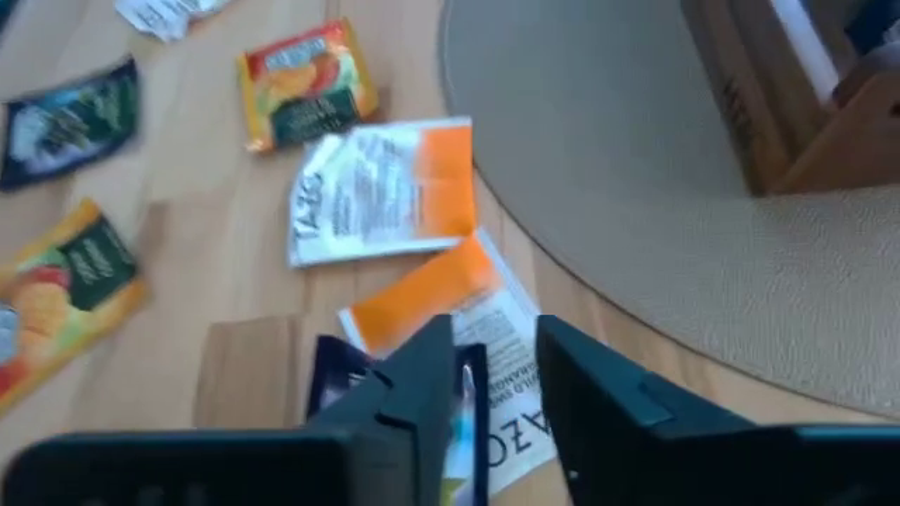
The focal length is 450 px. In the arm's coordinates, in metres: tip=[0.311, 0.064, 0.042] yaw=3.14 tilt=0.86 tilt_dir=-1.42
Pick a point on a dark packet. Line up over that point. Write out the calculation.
Dark packet: at (335, 378)
Where the gripper would land: (515, 378)
Gap right in the picture ≈ -0.064 m
Gap up in the picture ≈ 0.001 m
Picture right, in the arm's axes = (cos(yaw), sin(yaw)) = (cos(3.14), sin(3.14)) = (-1.000, 0.002)
Picture up, in the arm's axes = (-sin(yaw), cos(yaw)) = (-0.002, -1.000)
Move = gap right × picture right + gap up × picture up = -0.064 × (-1.000, 0.002) + 0.001 × (-0.002, -1.000) = (0.064, -0.001) m
New position = tip + move = (0.311, 0.064) + (0.064, -0.001) = (0.375, 0.063) m
Distance to move = √(0.064² + (-0.001)²) = 0.064 m
Lined up before moving (within 0.02 m)? 0.064 ≥ 0.02, so no
